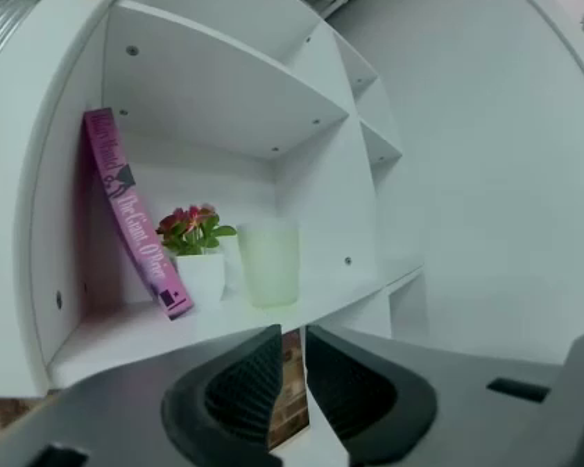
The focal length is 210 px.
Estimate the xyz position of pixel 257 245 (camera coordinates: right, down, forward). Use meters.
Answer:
(-0.037, 0.014, 0.223)

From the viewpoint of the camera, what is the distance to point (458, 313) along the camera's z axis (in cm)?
46.3

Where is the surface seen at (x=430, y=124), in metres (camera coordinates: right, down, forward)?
(0.414, -0.323, 0.513)

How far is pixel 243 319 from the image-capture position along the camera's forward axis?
0.626 feet

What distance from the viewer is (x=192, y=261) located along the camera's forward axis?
24.9 centimetres

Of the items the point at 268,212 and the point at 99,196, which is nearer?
the point at 99,196

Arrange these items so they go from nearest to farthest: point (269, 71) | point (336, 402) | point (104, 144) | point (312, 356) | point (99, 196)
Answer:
point (336, 402) → point (312, 356) → point (104, 144) → point (269, 71) → point (99, 196)

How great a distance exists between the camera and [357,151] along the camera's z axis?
1.154 ft

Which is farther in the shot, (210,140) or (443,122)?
(443,122)

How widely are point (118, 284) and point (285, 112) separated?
400 millimetres

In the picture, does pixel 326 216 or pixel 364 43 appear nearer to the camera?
pixel 326 216

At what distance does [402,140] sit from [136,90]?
656mm

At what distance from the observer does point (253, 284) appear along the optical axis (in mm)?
228

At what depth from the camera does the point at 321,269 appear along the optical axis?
0.412 m

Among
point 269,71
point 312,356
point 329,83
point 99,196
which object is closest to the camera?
point 312,356

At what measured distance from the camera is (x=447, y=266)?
19.11 inches

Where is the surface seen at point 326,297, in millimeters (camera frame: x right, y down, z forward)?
(44, 80, 256)

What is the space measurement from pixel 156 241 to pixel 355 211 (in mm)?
305

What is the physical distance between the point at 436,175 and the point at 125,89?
70.1 cm

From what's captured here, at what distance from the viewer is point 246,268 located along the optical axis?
0.233 m

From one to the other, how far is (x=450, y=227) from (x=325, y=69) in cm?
50.3

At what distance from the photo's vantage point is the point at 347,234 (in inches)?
14.60

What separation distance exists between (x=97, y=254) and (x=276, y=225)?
0.292m
